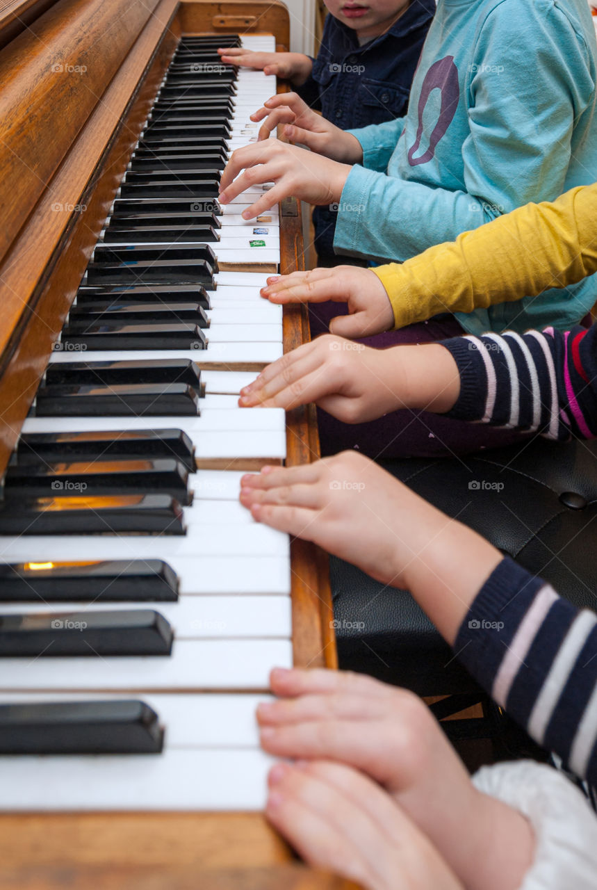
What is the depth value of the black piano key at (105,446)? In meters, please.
0.434 m

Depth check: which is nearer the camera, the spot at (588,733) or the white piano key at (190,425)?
The spot at (588,733)

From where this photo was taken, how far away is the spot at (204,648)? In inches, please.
14.3 in

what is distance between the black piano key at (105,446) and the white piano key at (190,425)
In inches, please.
2.0 in

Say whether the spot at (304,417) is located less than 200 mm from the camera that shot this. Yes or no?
No

